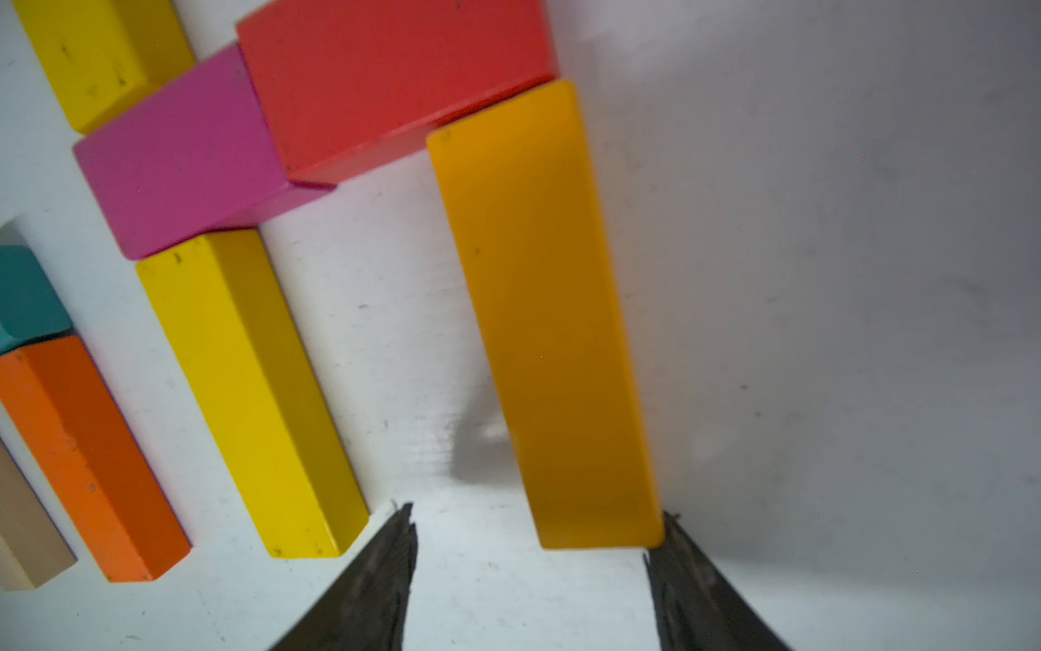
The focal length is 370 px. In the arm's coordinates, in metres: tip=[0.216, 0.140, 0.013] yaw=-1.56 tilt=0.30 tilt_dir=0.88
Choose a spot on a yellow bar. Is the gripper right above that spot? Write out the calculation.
Yellow bar: at (511, 157)
Where the gripper would land: (538, 536)
Gap right in the image ≈ -0.007 m
Gap up in the image ≈ 0.085 m
Image right, in the arm's axes = (cos(yaw), sin(yaw)) = (cos(-1.56), sin(-1.56)) = (0.011, -1.000)
Image up, in the arm's axes = (-sin(yaw), cos(yaw)) = (1.000, 0.011)
Move = gap right · image right + gap up · image up = -0.007 · (0.011, -1.000) + 0.085 · (1.000, 0.011) = (0.085, 0.008) m
New position = tip + move = (0.216, 0.140) + (0.085, 0.008) = (0.301, 0.148) m
Length of the move = √(0.085² + 0.008²) = 0.085 m
Lined up (within 0.02 m)? 0.085 ≥ 0.02, so no
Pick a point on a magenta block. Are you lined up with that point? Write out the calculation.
Magenta block: at (182, 166)
Where the gripper would land: (538, 536)
Gap right in the image ≈ -0.087 m
Gap up in the image ≈ 0.085 m
Image right, in the arm's axes = (cos(yaw), sin(yaw)) = (cos(-1.56), sin(-1.56)) = (0.011, -1.000)
Image up, in the arm's axes = (-sin(yaw), cos(yaw)) = (1.000, 0.011)
Move = gap right · image right + gap up · image up = -0.087 · (0.011, -1.000) + 0.085 · (1.000, 0.011) = (0.084, 0.088) m
New position = tip + move = (0.216, 0.140) + (0.084, 0.088) = (0.300, 0.228) m
Length of the move = √(0.084² + 0.088²) = 0.122 m
Lined up (within 0.02 m)? 0.122 ≥ 0.02, so no
